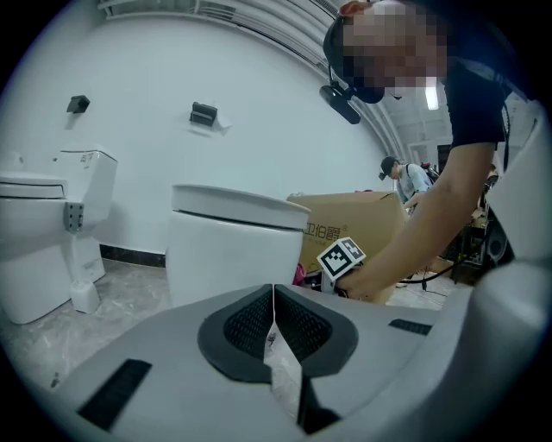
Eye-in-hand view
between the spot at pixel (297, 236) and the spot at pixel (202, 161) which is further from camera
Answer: The spot at pixel (202, 161) is farther.
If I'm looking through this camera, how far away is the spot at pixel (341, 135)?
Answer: About 1.447 m from the camera.
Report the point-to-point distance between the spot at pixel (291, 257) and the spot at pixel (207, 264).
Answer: Around 0.135 m, point to point.
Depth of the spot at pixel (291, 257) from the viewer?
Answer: Around 0.220 m.
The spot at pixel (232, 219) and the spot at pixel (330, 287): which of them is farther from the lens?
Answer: I'd go with the spot at pixel (330, 287).
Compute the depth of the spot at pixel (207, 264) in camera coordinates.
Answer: Depth: 0.167 m.
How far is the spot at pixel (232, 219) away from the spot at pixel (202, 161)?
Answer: ~0.812 m
